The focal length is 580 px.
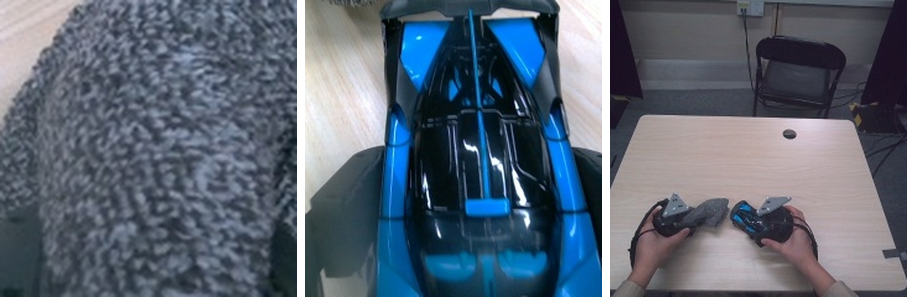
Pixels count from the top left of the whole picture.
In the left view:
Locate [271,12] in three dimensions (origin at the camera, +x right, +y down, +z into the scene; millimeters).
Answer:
(18, -21, 94)

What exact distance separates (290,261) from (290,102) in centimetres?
2.5

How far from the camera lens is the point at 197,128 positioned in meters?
0.08

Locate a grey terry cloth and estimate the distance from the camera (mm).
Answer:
(218,123), 77 mm

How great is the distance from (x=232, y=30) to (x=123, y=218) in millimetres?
36

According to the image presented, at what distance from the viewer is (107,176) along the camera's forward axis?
7.4 cm

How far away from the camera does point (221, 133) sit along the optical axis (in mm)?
76

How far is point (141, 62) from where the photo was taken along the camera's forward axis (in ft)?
0.28

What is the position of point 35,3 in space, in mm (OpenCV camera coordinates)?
(-39, -48, 197)

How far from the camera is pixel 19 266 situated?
7.7 cm

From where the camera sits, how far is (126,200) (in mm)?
71

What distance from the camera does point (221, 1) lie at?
0.302 feet

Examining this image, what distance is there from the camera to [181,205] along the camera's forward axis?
0.07 m
